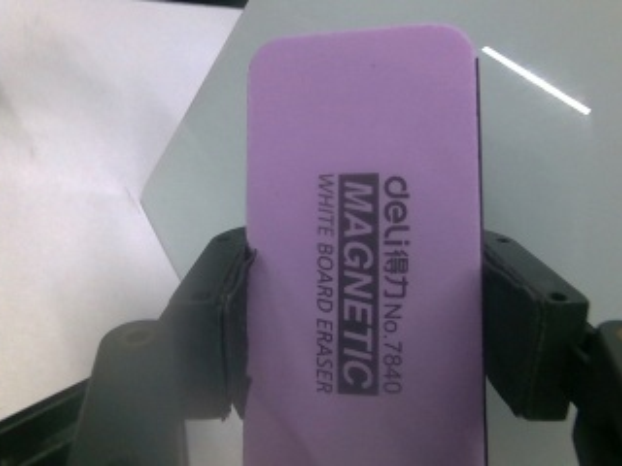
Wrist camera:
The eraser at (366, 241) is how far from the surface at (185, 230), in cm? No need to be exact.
15cm
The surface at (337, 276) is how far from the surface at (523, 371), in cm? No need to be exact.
4cm
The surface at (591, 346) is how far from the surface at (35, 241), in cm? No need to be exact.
23cm
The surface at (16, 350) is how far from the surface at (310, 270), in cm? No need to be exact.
15cm
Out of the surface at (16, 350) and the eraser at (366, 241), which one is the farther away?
The surface at (16, 350)
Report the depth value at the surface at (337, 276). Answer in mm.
86mm
